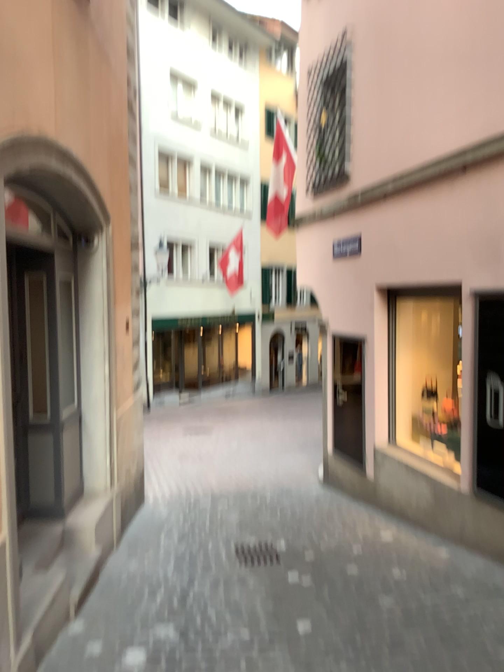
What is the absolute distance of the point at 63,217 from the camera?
14.3 ft

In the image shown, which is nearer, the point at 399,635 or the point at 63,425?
the point at 399,635

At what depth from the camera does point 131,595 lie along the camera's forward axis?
399 cm

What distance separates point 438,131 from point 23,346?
12.3 feet

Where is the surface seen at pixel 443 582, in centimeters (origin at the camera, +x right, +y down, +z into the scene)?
(141, 184, 412)

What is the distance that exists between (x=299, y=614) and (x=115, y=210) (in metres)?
3.55

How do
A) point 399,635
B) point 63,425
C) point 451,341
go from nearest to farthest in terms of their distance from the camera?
point 399,635, point 63,425, point 451,341

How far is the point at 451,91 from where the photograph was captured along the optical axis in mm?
4500

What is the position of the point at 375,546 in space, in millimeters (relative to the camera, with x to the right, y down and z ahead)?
(1091, 1890, 4977)

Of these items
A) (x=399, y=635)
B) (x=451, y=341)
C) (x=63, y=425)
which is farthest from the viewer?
(x=451, y=341)

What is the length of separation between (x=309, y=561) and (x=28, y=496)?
234 centimetres

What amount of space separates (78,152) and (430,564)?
4195 millimetres

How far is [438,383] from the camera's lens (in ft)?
16.0

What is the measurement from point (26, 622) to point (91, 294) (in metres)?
2.75

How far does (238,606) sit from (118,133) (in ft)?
13.0

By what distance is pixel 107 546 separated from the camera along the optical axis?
182 inches

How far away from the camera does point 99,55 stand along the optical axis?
4.45 m

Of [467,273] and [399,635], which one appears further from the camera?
[467,273]

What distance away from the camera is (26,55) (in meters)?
2.92

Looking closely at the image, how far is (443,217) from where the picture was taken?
4691 mm

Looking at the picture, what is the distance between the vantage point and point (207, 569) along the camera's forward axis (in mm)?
4527

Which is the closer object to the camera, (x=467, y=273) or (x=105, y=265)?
(x=467, y=273)

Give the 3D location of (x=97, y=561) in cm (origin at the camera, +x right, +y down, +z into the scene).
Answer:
(-122, 178, 435)
